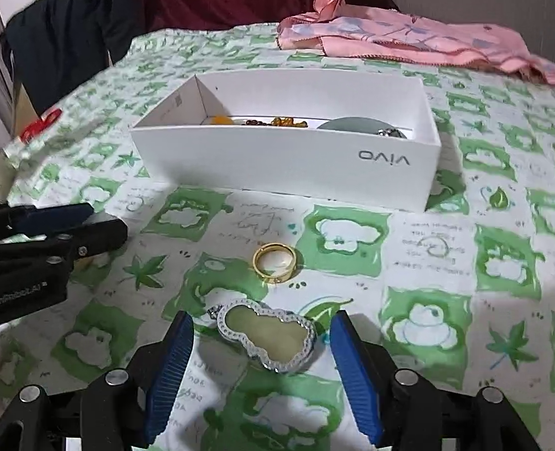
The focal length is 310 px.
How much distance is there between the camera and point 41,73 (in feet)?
2.182

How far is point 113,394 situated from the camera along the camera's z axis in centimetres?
6.2

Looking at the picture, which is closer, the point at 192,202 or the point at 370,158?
the point at 370,158

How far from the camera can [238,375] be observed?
113mm

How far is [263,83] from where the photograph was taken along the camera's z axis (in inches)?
9.03

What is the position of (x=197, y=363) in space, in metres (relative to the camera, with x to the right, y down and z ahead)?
(-0.034, 0.058, 0.117)

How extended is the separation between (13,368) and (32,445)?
0.410 ft

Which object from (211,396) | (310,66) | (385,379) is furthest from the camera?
(310,66)

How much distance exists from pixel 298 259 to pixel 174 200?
95mm

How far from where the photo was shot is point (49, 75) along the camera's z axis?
2.212 ft

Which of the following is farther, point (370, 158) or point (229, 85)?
point (229, 85)

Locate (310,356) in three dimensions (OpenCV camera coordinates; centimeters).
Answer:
(1.4, 5.3, 11.5)

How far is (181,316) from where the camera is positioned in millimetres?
109

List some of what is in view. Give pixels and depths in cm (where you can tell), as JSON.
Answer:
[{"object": "gourd-shaped silver-rimmed pendant", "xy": [268, 335], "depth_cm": 12.2}, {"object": "gold ring", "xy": [274, 259]}, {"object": "white box", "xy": [292, 165], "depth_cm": 16.6}]

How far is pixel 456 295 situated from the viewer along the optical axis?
12.3 cm

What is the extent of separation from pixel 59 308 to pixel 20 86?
103.8 centimetres

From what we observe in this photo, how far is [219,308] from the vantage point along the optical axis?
13.5 cm

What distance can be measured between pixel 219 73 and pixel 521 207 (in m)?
0.248
